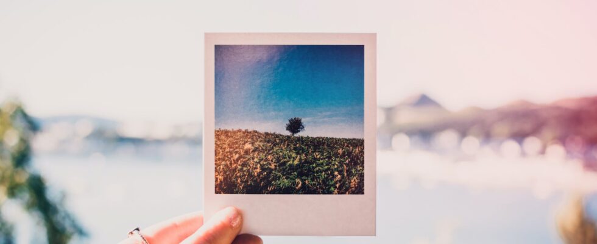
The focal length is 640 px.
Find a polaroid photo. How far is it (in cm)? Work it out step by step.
Pixel: (291, 132)
Edges: (273, 33), (311, 234)
Apparent span = √((311 - 273)² + (234 - 33)²) = 205 px
Real span ≈ 10.8 cm
Depth = focal length · real span / apparent span = 640 · 10.8 / 205 = 33.7 cm
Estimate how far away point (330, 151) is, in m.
0.34
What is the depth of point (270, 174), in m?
0.34
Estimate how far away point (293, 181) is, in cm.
33.5
